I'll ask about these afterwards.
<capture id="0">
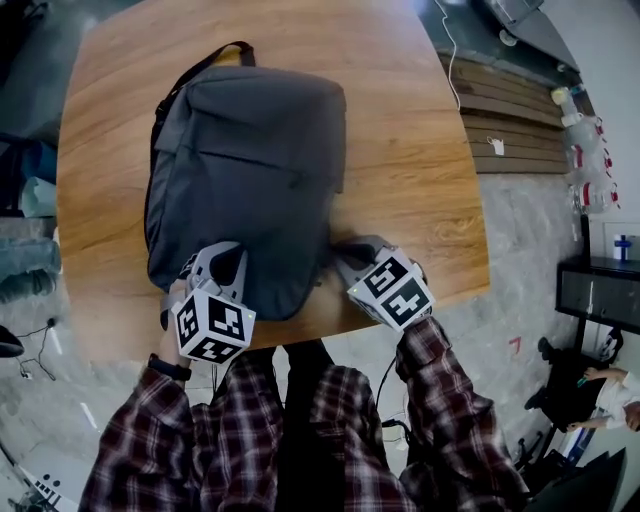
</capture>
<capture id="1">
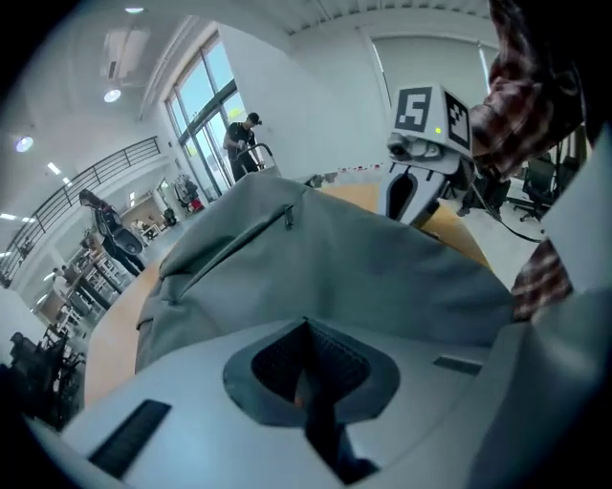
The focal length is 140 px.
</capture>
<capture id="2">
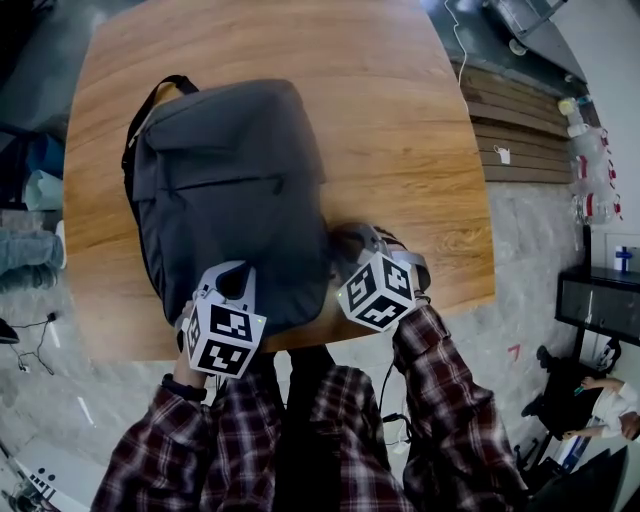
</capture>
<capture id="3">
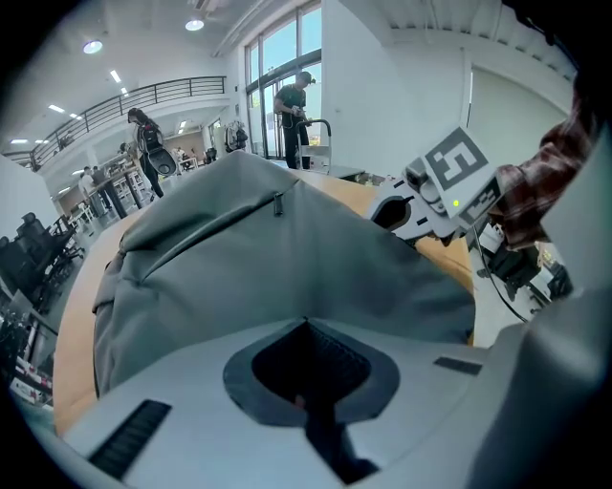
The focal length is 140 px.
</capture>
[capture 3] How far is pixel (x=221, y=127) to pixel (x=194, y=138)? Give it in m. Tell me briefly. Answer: About 2.22 m, straight-line.
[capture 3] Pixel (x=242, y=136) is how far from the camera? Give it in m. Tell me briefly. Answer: 4.04 m or so.
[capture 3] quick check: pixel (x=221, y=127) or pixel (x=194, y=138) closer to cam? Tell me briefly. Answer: Pixel (x=221, y=127) is the nearer one.
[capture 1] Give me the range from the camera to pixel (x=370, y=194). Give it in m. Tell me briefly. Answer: 0.39 m or so.
